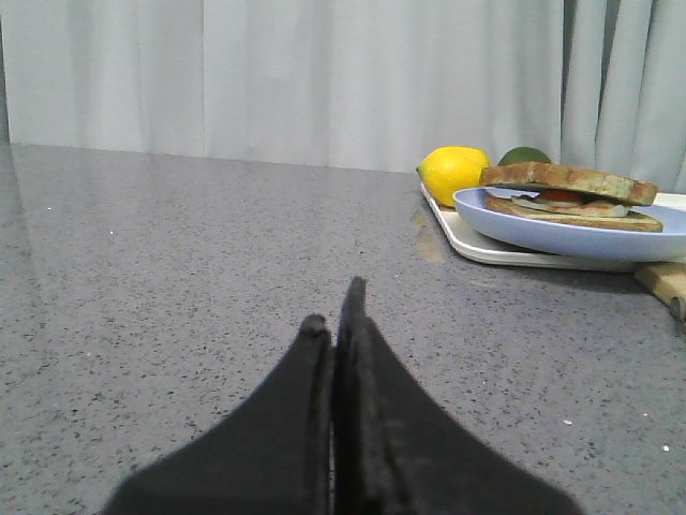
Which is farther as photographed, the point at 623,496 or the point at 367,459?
the point at 623,496

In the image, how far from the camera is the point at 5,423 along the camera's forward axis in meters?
0.23

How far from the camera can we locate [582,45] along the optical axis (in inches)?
28.33

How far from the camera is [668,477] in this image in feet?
0.76

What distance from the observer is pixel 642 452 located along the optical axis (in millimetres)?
244

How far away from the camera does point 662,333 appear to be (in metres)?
0.36

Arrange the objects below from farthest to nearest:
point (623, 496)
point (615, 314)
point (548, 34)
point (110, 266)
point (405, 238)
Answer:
point (548, 34)
point (405, 238)
point (110, 266)
point (615, 314)
point (623, 496)

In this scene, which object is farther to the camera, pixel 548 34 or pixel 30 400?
pixel 548 34

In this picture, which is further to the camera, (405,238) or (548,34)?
(548,34)

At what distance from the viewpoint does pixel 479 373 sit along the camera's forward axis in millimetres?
295

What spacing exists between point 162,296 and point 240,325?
0.225ft

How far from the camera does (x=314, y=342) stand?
105 mm

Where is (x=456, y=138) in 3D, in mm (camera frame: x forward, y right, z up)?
(781, 166, 140)

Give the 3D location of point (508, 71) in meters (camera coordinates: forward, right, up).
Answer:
(0.746, 0.232, 0.229)

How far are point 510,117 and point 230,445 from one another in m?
0.77

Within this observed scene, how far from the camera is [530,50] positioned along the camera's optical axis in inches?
28.93

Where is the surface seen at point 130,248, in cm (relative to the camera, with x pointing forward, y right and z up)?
(44.1, -17.8, -1.2)

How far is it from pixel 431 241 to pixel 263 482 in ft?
1.49

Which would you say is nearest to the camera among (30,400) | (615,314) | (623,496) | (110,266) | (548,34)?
(623,496)

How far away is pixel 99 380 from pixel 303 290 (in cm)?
15.2

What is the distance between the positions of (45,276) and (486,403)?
312 mm

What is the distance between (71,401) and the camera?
9.93 inches

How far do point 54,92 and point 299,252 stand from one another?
0.54 meters
